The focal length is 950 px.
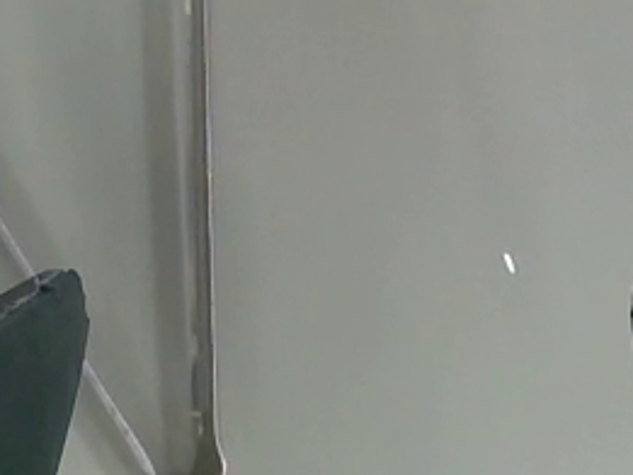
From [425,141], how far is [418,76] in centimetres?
2.5

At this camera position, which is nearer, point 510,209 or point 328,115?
point 328,115

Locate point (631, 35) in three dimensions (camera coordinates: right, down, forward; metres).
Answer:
(0.138, -0.088, 0.404)

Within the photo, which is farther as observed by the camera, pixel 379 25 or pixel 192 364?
pixel 379 25

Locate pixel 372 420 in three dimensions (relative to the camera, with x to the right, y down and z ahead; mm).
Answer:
(20, 66, 347)

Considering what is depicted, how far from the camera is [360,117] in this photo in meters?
0.349

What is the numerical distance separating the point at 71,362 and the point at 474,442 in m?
0.244

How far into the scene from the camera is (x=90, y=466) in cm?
30.7

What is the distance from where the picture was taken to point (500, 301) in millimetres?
372

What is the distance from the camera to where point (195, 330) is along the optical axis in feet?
1.056

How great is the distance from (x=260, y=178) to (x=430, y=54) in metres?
0.086

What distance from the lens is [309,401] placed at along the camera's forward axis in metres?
0.338

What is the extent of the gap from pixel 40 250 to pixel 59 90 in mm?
52

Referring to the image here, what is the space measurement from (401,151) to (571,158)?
8.0cm

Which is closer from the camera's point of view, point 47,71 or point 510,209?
point 47,71

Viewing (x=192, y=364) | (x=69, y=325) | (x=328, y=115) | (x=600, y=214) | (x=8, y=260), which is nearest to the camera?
(x=69, y=325)

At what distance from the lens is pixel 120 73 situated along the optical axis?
12.35 inches

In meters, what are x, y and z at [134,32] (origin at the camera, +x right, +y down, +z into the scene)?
(-0.061, -0.069, 0.316)

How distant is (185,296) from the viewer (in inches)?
12.64

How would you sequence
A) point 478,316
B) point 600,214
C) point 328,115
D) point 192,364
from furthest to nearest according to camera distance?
point 600,214 > point 478,316 > point 328,115 > point 192,364

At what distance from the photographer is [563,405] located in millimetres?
383

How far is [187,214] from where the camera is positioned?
32.2 cm

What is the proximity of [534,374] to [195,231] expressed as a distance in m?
0.150
